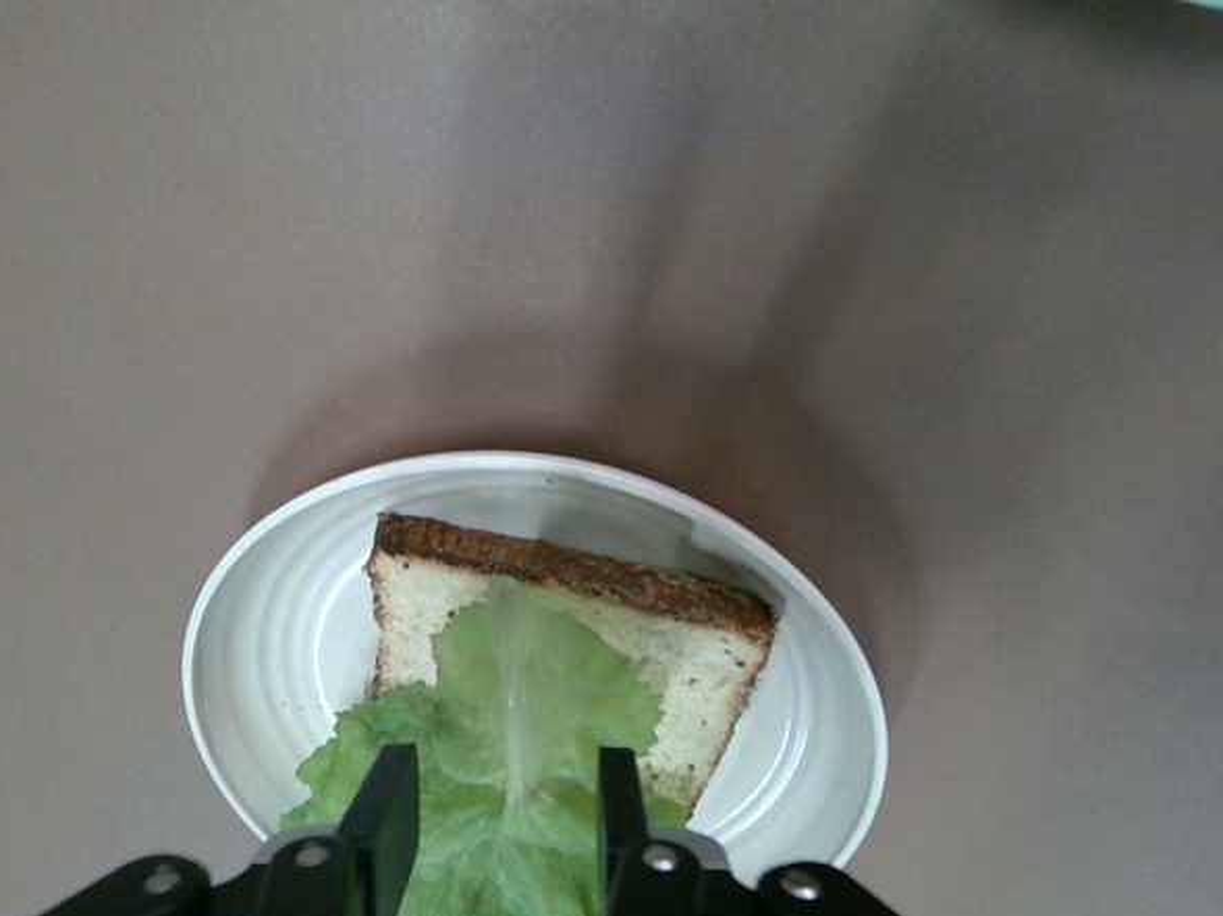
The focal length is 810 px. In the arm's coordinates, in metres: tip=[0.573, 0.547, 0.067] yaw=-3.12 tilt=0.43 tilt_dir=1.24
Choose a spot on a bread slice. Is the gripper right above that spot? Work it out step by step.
Bread slice: at (592, 624)
Spot straight below the gripper: (518, 763)
Gap right in the picture ≈ 0.010 m
Gap up in the picture ≈ 0.001 m
Picture right, in the arm's axes = (cos(yaw), sin(yaw)) = (cos(-3.12), sin(-3.12)) = (-1.000, -0.022)
Picture up, in the arm's axes = (-sin(yaw), cos(yaw)) = (0.022, -1.000)
Move = gap right * picture right + gap up * picture up = 0.010 * (-1.000, -0.022) + 0.001 * (0.022, -1.000) = (-0.010, -0.001) m
Target = tip + move = (0.573, 0.547) + (-0.010, -0.001) = (0.563, 0.546) m
Length of the move = sqrt((-0.010)^2 + (-0.001)^2) = 0.010 m
Lined up (within 0.02 m)? 0.010 < 0.02, so yes
